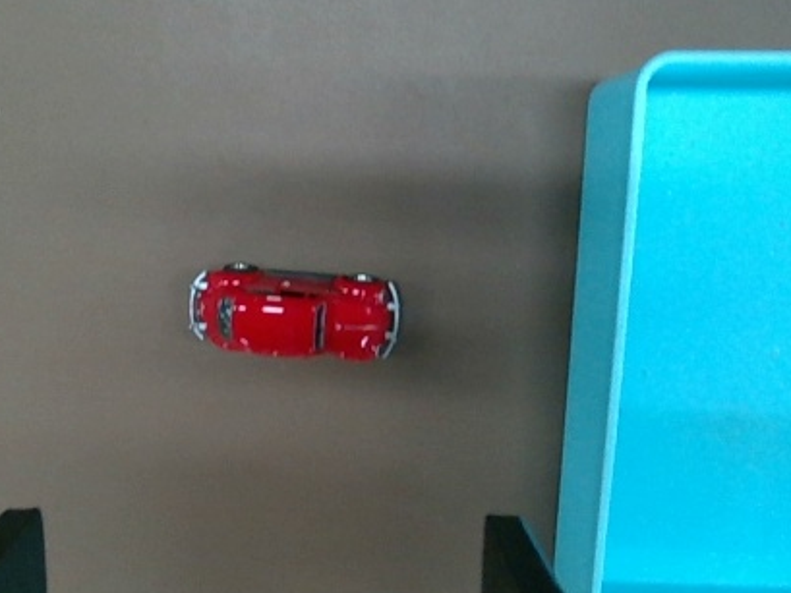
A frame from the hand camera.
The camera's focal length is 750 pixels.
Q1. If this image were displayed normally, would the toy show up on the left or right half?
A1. left

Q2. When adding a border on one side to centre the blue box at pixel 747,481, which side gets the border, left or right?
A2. right

